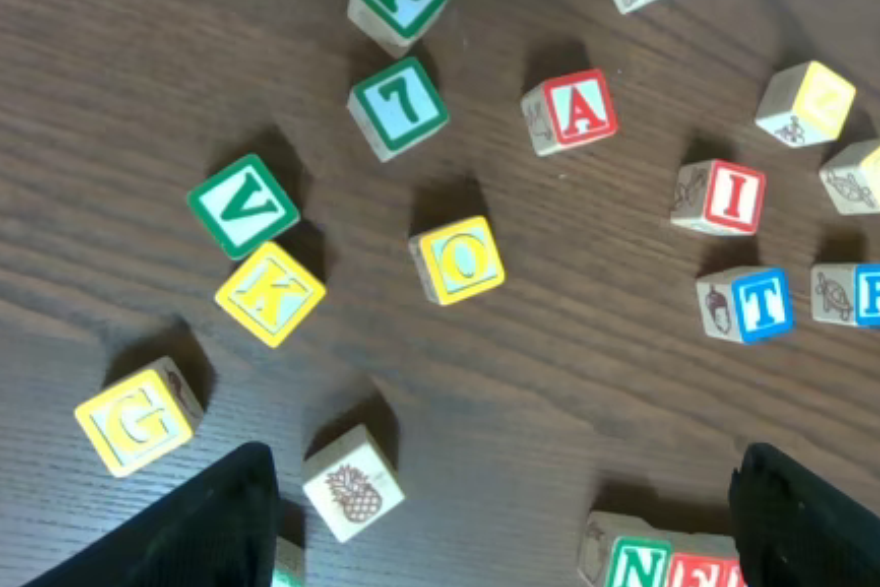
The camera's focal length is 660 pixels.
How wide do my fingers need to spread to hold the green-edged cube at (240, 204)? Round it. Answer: roughly 3 cm
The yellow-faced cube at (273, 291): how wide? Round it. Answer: roughly 3 cm
